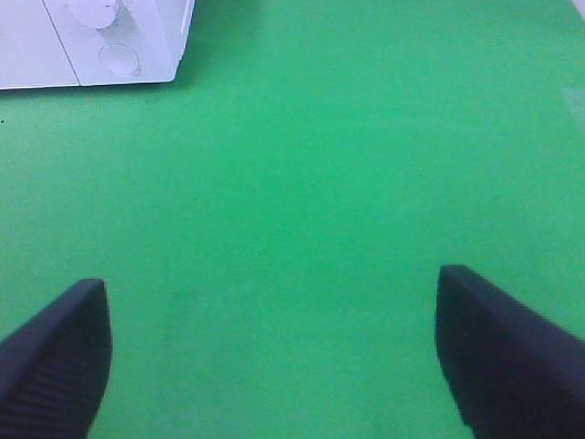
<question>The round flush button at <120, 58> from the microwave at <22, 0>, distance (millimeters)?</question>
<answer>88 mm or so.</answer>
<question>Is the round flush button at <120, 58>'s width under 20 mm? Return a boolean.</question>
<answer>False</answer>
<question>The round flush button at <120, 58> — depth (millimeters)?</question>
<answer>499 mm or so.</answer>
